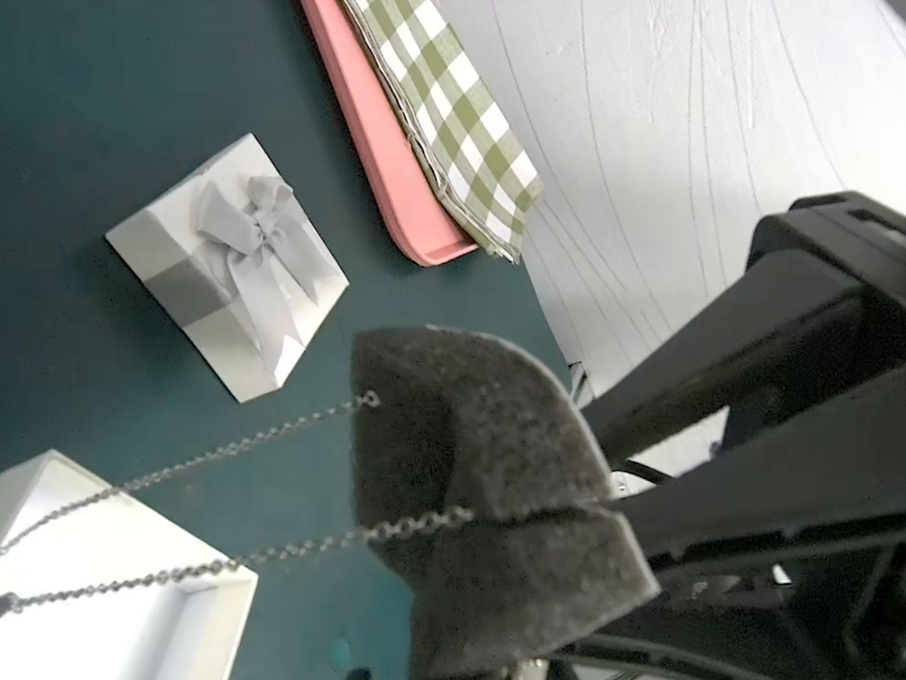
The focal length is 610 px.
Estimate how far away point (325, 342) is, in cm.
30.0
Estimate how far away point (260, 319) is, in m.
0.227
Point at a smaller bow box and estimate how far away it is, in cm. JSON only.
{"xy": [226, 254], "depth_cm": 22.2}
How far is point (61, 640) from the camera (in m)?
0.165
